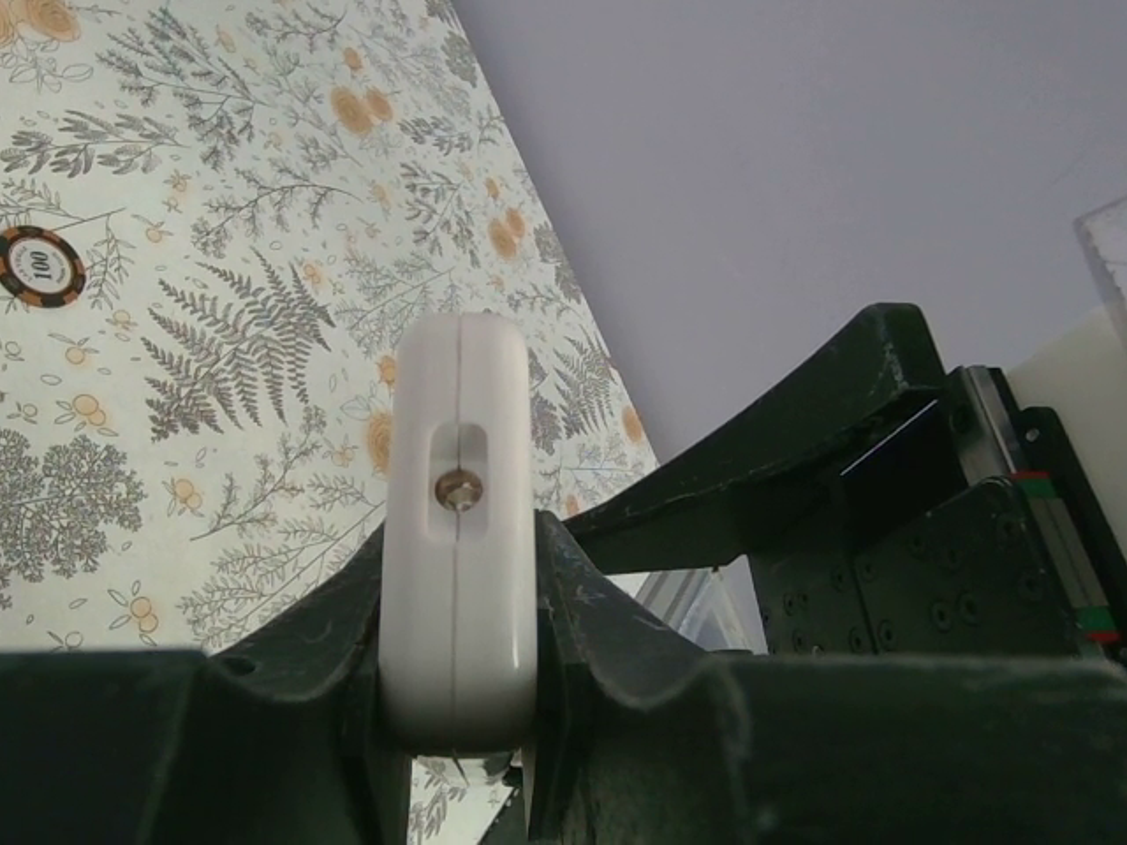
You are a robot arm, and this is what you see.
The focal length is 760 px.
> What is the longest measurement of the remote control? Round it.
5cm
> Identify the one closer to the camera: the poker chip or the remote control.
the remote control
